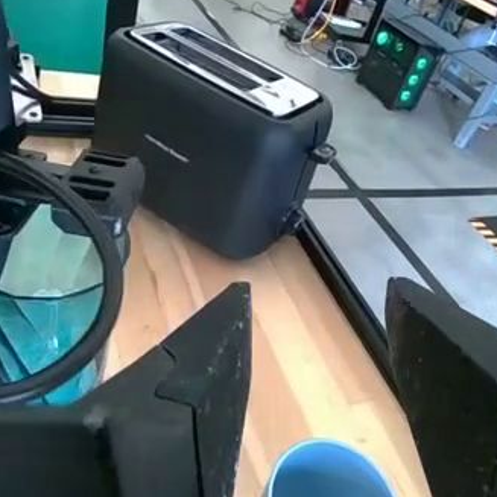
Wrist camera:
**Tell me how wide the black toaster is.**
approx. 9.4 inches

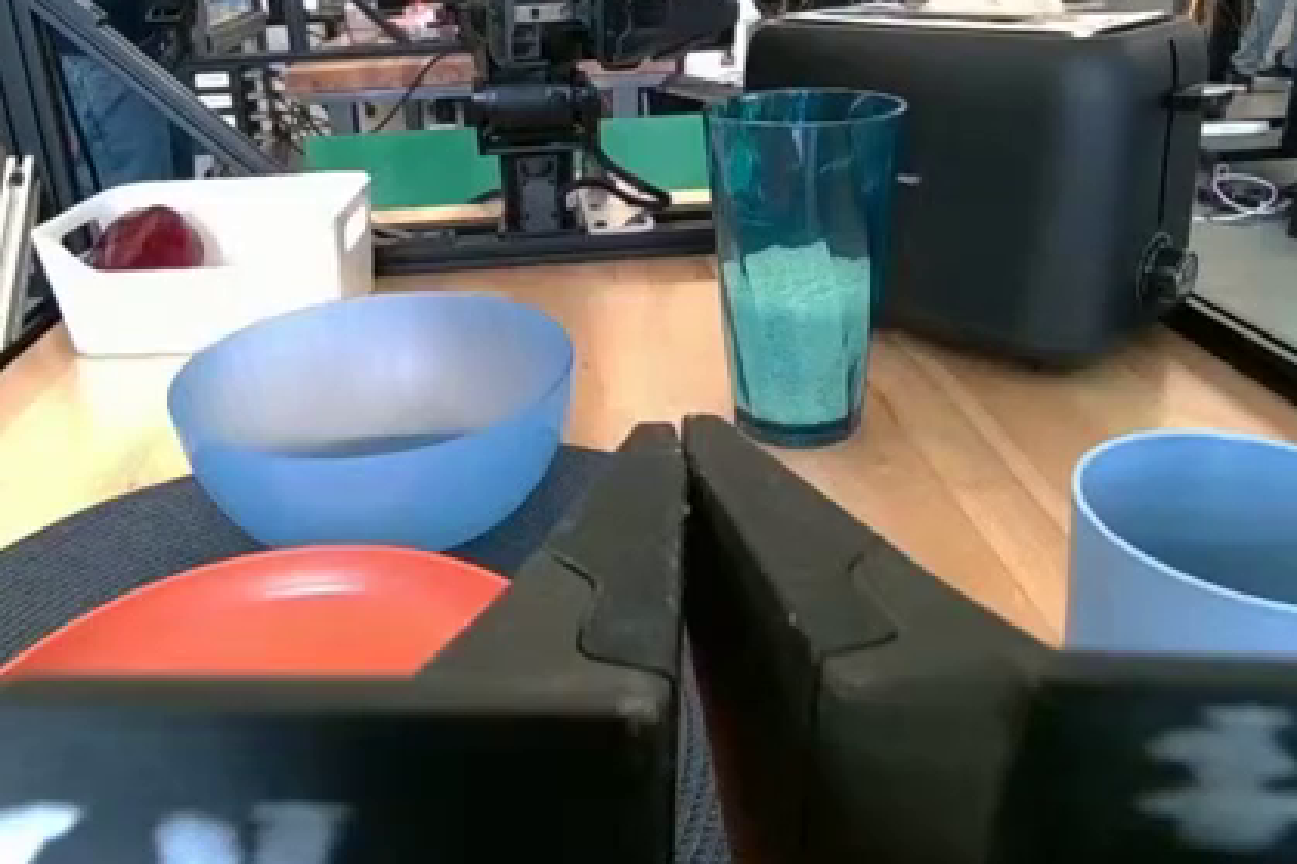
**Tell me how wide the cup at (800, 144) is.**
approx. 2.9 inches

